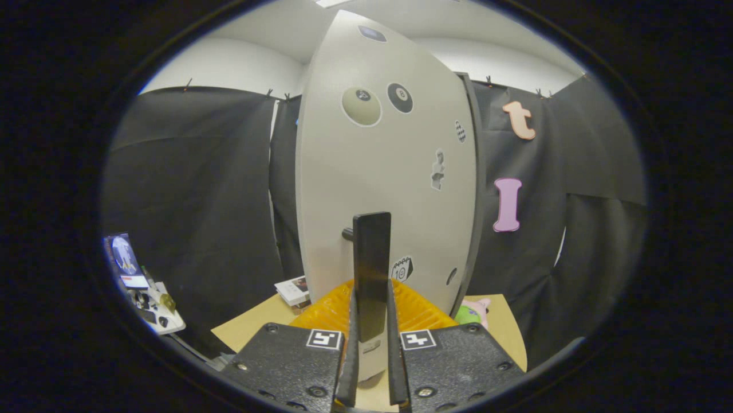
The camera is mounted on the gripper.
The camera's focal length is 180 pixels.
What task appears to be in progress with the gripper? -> Positioning the gripper at a dark upright bar before a pale panel
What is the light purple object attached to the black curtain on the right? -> It is a decorative letter shaped like a capital I.
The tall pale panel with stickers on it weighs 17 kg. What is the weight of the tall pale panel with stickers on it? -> The tall pale panel weighs 17 kg.
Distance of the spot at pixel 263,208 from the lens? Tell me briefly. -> Its depth is about 100 cm.
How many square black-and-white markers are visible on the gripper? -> Two markers
